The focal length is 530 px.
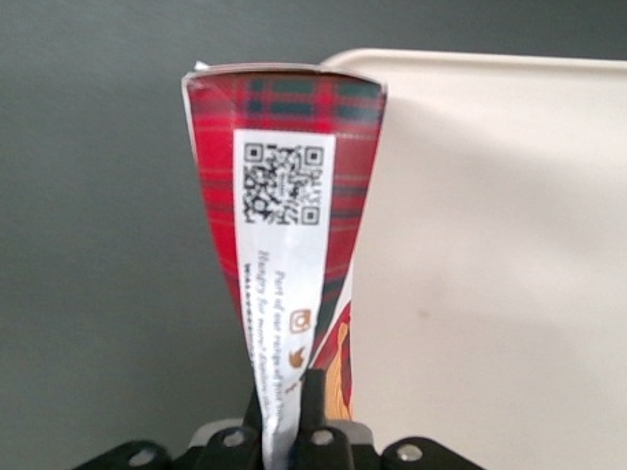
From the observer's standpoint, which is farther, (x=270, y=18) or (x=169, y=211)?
(x=169, y=211)

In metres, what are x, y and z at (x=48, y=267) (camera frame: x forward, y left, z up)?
(0.278, 0.137, -0.017)

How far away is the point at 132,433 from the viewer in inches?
12.00

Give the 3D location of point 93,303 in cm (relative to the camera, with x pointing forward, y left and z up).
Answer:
(28.3, 11.5, -3.6)

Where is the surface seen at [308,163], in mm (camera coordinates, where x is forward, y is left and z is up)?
(107, 1, 14)

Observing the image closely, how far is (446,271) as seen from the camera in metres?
0.265

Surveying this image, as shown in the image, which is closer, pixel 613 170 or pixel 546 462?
pixel 613 170

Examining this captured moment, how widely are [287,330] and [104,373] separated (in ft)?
0.713

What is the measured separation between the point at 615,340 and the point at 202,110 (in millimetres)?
249

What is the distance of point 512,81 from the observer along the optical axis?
0.777 ft

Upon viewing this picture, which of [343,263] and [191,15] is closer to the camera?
[343,263]

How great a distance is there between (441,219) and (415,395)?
3.85 inches

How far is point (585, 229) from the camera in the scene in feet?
0.829

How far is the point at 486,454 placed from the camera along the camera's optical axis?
0.294m

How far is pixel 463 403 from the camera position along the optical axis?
0.285 meters

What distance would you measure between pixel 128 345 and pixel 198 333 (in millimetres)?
39

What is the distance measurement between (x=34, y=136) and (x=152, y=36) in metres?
0.077

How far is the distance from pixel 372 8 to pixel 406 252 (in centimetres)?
11.5

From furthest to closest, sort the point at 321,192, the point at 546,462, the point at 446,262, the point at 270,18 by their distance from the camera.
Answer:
1. the point at 546,462
2. the point at 446,262
3. the point at 270,18
4. the point at 321,192

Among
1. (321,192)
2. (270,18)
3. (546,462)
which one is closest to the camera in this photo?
(321,192)

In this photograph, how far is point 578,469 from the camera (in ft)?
0.954

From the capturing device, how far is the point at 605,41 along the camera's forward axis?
0.232 meters

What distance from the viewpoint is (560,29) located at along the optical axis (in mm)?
232
